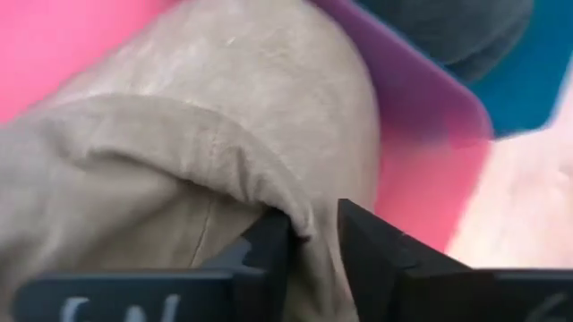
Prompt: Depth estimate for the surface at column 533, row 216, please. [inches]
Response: Roughly 8.2 inches.

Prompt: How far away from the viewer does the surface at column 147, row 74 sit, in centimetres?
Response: Roughly 10.1 centimetres.

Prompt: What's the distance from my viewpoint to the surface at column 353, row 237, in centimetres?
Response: Roughly 8.6 centimetres.

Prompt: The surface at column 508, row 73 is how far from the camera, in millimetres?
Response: Roughly 160 millimetres.

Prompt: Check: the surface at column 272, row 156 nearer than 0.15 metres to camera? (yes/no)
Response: Yes.

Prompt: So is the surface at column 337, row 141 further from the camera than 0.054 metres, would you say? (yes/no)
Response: Yes.

